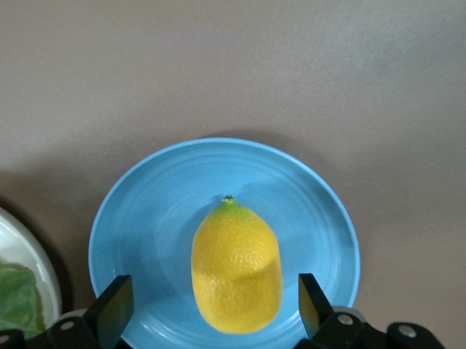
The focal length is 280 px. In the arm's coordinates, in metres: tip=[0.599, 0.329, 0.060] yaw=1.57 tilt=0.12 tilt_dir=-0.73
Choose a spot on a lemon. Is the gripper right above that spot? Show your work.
Lemon: pixel (235, 257)
Spot straight below the gripper: (216, 277)
Offset right in the picture: about 0.011 m
Offset up in the picture: about 0.010 m
Picture right, in the arm's axes = (cos(yaw), sin(yaw)) = (cos(1.57), sin(1.57)) = (0.001, 1.000)
Picture up, in the arm's axes = (-sin(yaw), cos(yaw)) = (-1.000, 0.001)
Move = offset right * picture right + offset up * picture up = 0.011 * (0.001, 1.000) + 0.010 * (-1.000, 0.001) = (-0.010, 0.011) m
New position = tip + move = (0.599, 0.329) + (-0.010, 0.011) = (0.589, 0.340) m
Distance to move = sqrt((-0.010)^2 + 0.011^2) = 0.015 m
Lined up (within 0.02 m)? 0.015 < 0.02, so yes
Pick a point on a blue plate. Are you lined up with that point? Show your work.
Blue plate: pixel (151, 214)
Spot straight below the gripper: (216, 277)
Offset right in the picture: about -0.057 m
Offset up in the picture: about 0.019 m
Picture right, in the arm's axes = (cos(yaw), sin(yaw)) = (cos(1.57), sin(1.57)) = (0.001, 1.000)
Picture up, in the arm's axes = (-sin(yaw), cos(yaw)) = (-1.000, 0.001)
Move = offset right * picture right + offset up * picture up = -0.057 * (0.001, 1.000) + 0.019 * (-1.000, 0.001) = (-0.019, -0.057) m
New position = tip + move = (0.599, 0.329) + (-0.019, -0.057) = (0.580, 0.272) m
Distance to move = sqrt((-0.019)^2 + (-0.057)^2) = 0.060 m
Lined up (within 0.02 m)? 0.060 >= 0.02, so no
